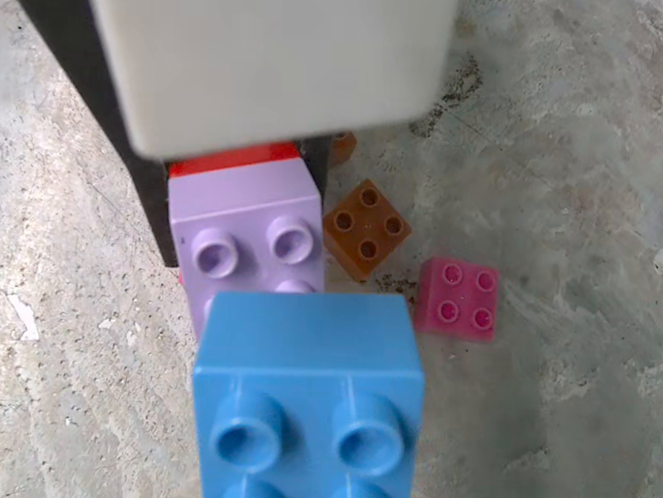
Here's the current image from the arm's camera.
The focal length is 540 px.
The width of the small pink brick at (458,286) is 3.5 centimeters.
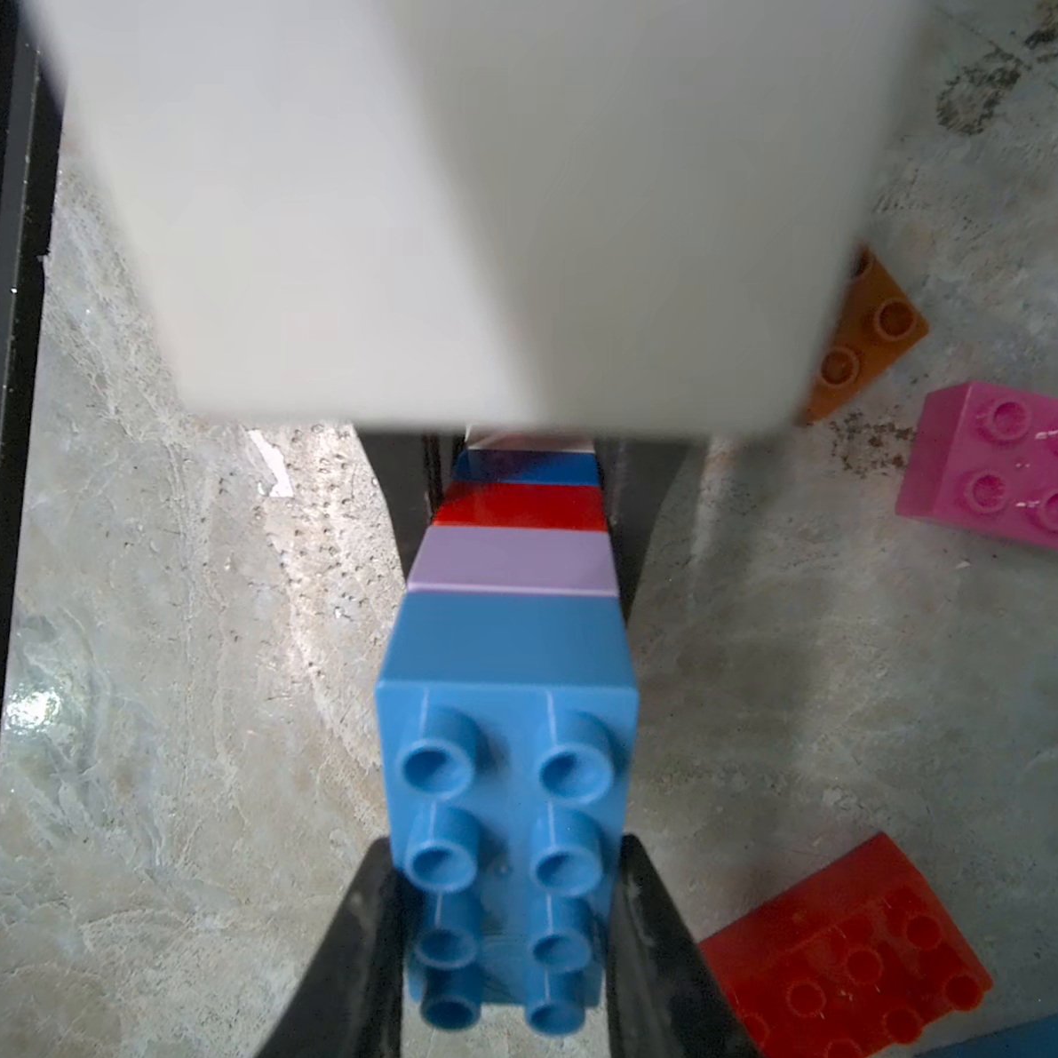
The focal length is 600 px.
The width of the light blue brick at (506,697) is 3.1 centimeters.
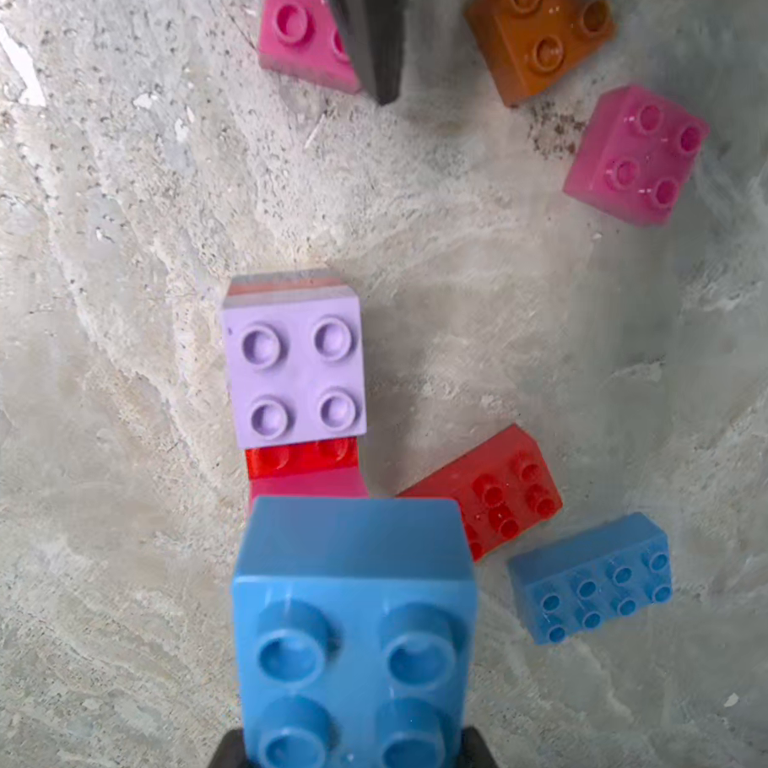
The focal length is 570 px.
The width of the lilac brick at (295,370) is 3.5 centimeters.
